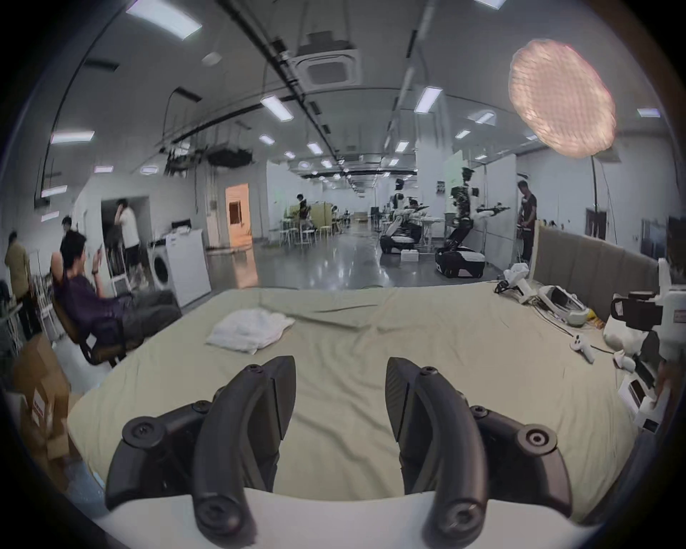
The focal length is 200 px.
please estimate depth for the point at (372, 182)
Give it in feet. 22.3 feet, roughly.
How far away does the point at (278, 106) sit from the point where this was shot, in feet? I'd say 10.3 feet.
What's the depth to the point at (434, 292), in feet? Roughly 3.0 feet from the viewpoint.
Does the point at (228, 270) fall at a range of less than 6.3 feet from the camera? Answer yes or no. No
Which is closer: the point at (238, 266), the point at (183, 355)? Pretty sure it's the point at (183, 355).
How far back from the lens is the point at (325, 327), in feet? The depth is 2.3 feet.
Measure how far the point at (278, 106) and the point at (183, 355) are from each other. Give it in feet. approx 15.5 feet
